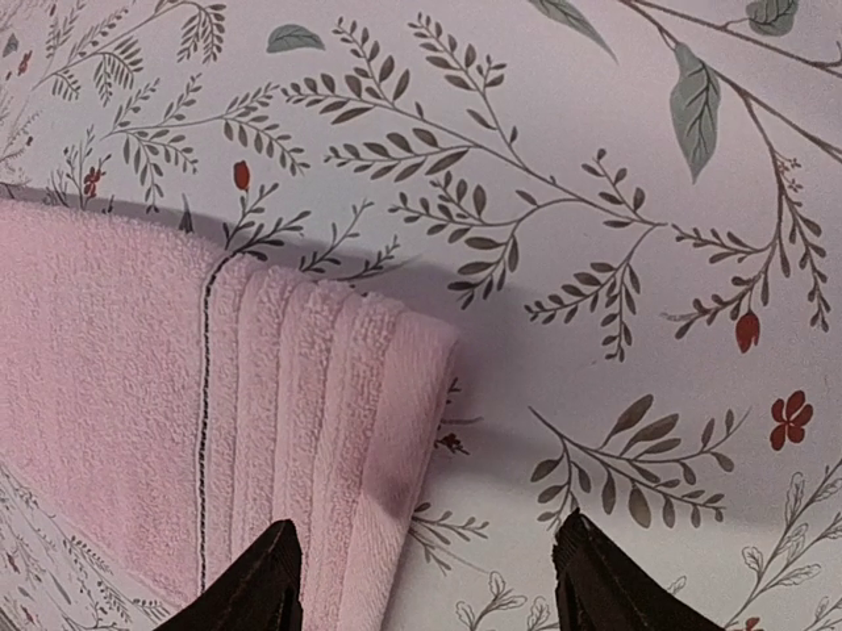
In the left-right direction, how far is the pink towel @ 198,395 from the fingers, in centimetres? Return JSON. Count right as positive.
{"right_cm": -7.4}
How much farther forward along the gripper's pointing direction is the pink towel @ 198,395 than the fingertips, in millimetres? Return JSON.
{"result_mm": 45}
